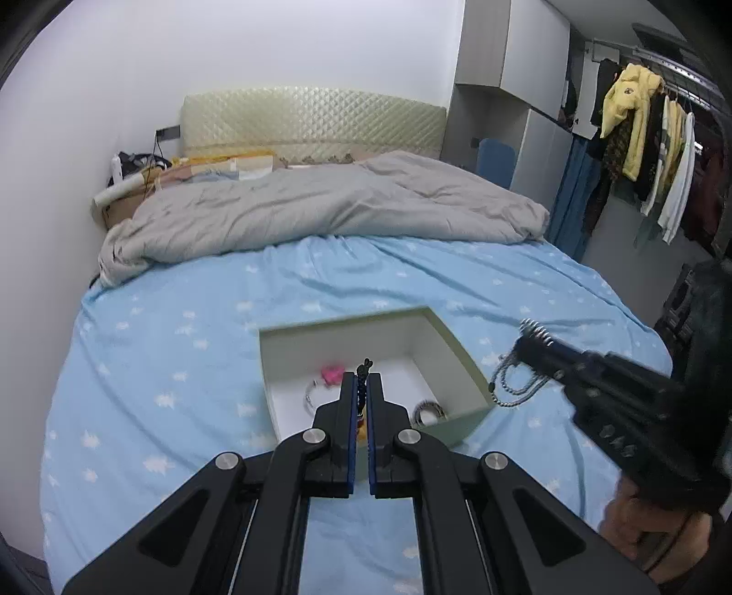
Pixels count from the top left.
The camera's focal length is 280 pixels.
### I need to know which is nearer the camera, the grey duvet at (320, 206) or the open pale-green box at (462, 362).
The open pale-green box.

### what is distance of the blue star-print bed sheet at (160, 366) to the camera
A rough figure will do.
37 cm.

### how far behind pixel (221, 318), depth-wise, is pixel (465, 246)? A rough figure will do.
36 cm.

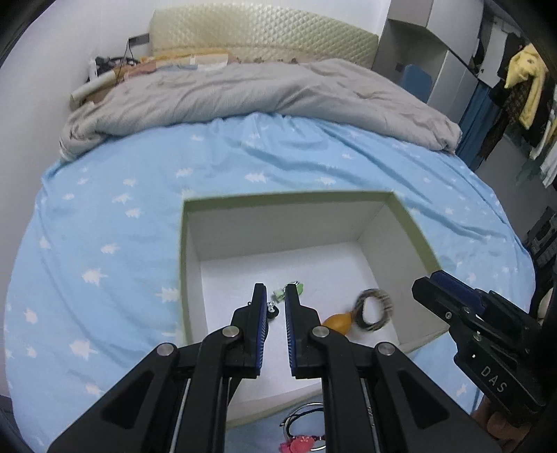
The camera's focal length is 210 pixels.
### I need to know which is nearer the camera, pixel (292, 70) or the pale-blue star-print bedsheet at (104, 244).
The pale-blue star-print bedsheet at (104, 244).

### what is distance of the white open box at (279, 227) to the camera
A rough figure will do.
24 cm.

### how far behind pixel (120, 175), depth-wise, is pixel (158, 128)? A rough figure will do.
11 cm.

